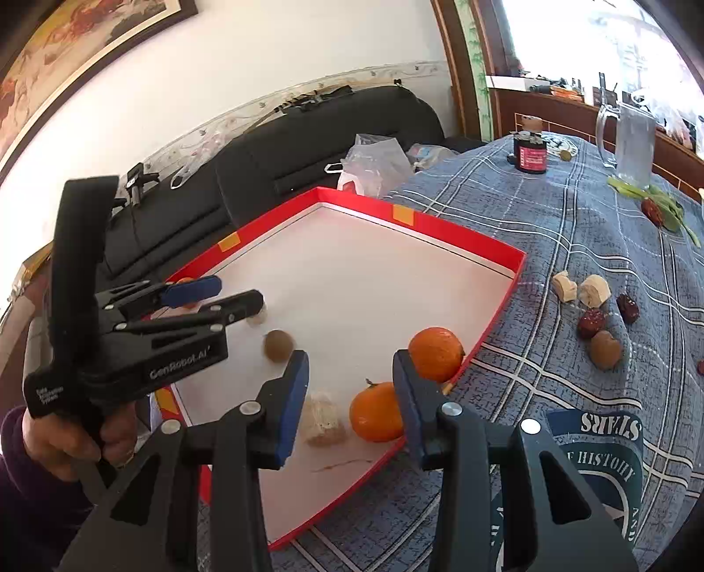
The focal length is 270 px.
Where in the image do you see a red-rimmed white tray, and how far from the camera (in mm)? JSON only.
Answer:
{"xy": [458, 238], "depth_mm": 218}

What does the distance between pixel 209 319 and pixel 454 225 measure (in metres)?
0.197

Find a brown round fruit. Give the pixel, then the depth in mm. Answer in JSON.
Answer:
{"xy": [278, 346], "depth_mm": 179}

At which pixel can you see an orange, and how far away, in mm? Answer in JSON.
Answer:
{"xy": [376, 412], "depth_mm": 118}

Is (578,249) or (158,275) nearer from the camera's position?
(578,249)

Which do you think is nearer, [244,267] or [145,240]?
[244,267]

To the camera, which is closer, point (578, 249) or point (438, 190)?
point (578, 249)

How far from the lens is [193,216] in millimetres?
859

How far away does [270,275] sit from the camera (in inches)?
10.01

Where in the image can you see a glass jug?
[632, 139]

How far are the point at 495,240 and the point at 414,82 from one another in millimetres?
1482

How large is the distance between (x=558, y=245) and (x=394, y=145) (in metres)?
0.678

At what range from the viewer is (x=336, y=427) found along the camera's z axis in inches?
5.06

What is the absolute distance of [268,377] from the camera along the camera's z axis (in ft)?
0.571

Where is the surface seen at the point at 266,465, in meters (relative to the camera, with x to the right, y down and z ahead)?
(-0.024, 0.050, 0.063)

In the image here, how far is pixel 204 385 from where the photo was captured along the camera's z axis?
175 millimetres

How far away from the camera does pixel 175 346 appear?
0.104 meters

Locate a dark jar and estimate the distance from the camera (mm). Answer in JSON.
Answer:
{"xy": [530, 154], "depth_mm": 298}

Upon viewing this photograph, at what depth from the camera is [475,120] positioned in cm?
115.4

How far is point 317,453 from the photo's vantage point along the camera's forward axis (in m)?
0.132

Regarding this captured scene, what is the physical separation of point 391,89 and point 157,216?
3.714ft

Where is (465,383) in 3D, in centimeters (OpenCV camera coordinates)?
(7.1, 5.6, 14.7)
